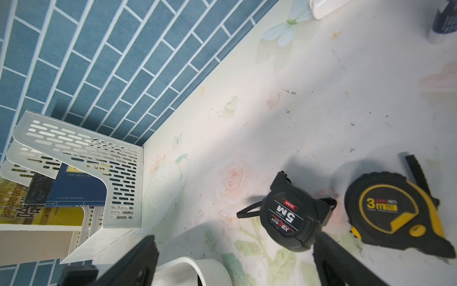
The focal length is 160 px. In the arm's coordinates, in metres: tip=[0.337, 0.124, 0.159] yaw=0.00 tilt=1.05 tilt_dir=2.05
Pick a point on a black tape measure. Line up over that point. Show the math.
Black tape measure: pixel (294, 215)
Where the gripper would land: (294, 233)
Error right in the image ≈ 0.003 m
Error up in the image ≈ 0.017 m
Image right, in the arm's axes = (cos(yaw), sin(yaw)) = (cos(0.00), sin(0.00)) = (1.000, 0.000)
Image up, in the arm's axes = (-sin(yaw), cos(yaw)) = (0.000, 1.000)
Move = error right · image right + error up · image up = 0.003 · (1.000, 0.000) + 0.017 · (0.000, 1.000) = (0.003, 0.017) m
Goal = tip + move = (0.337, 0.124) + (0.003, 0.017) = (0.340, 0.141) m
Length of the move = √(0.003² + 0.017²) = 0.017 m
Lined up to begin with (within 0.02 m)? 0.017 < 0.02, so yes
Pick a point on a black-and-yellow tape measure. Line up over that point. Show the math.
Black-and-yellow tape measure: pixel (391, 206)
Where the gripper would land: (294, 233)
Error right in the image ≈ 0.084 m
Error up in the image ≈ 0.022 m
Image right, in the arm's axes = (cos(yaw), sin(yaw)) = (cos(0.00), sin(0.00)) = (1.000, 0.000)
Image up, in the arm's axes = (-sin(yaw), cos(yaw)) = (0.000, 1.000)
Move = error right · image right + error up · image up = 0.084 · (1.000, 0.000) + 0.022 · (0.000, 1.000) = (0.084, 0.022) m
Goal = tip + move = (0.337, 0.124) + (0.084, 0.022) = (0.421, 0.146) m
Length of the move = √(0.084² + 0.022²) = 0.087 m
Lined up to begin with (within 0.02 m)? 0.087 ≥ 0.02, so no
